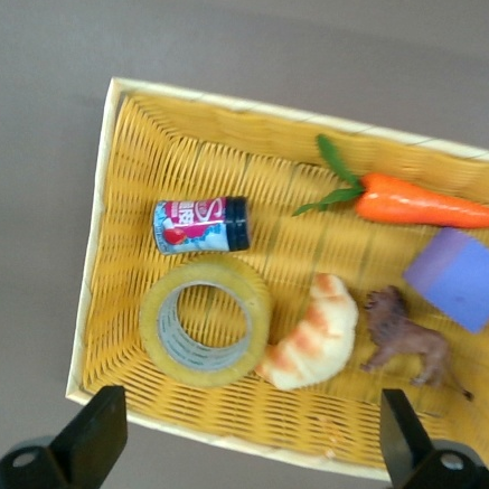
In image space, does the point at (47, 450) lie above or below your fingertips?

Below

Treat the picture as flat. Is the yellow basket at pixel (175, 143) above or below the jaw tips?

Above

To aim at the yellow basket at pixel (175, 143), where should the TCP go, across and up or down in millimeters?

88 millimeters left / 121 millimeters up

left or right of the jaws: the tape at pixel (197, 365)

Left

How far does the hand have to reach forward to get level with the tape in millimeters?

213 millimeters

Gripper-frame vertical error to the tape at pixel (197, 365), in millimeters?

76 millimeters down

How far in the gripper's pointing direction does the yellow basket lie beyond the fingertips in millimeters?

246 millimeters

